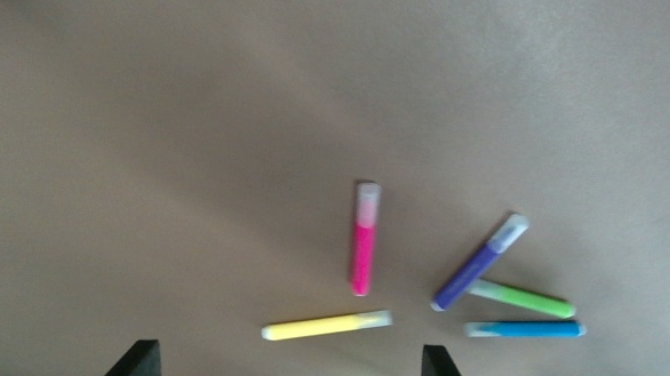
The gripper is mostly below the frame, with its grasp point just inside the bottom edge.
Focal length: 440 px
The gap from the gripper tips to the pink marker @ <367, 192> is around 189 millimeters.
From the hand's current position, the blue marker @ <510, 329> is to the right.
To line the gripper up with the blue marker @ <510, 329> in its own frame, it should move 217 millimeters right and 101 millimeters down.
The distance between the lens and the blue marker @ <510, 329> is 477 millimeters.
